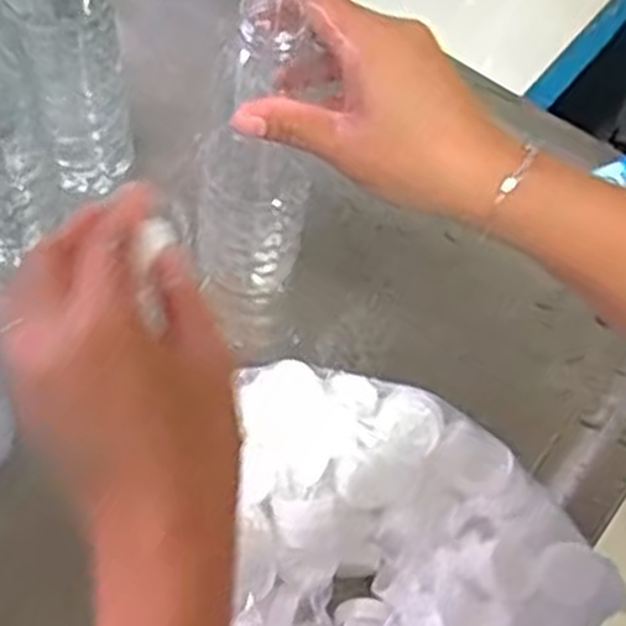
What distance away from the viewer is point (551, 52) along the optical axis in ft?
2.814

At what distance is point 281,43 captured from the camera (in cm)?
43.8

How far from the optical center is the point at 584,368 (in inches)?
23.22

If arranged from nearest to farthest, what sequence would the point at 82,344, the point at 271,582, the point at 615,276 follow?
the point at 82,344 < the point at 615,276 < the point at 271,582

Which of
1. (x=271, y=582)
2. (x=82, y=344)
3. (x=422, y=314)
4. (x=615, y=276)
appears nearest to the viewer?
(x=82, y=344)

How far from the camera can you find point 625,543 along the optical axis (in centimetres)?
155.4

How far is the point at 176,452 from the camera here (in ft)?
1.012

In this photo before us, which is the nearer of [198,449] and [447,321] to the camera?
[198,449]

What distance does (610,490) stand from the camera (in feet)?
1.808

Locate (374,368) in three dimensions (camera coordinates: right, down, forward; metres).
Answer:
(0.036, 0.034, 0.584)

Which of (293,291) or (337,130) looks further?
(293,291)

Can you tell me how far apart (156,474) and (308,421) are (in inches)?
7.55

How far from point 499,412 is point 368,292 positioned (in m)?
0.108

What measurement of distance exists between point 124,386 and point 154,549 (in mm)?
54

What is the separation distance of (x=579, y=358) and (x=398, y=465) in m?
0.164

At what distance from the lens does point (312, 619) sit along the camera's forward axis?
0.461m

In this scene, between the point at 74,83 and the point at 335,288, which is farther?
the point at 335,288

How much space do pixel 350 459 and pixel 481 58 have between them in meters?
0.507

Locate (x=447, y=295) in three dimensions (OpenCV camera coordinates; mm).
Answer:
(82, -10, 607)

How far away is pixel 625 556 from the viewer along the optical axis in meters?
1.549

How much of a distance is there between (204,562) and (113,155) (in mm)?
370

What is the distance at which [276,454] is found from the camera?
48.6cm

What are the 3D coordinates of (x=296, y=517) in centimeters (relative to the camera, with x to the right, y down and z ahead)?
(-0.8, 10.2, 47.4)
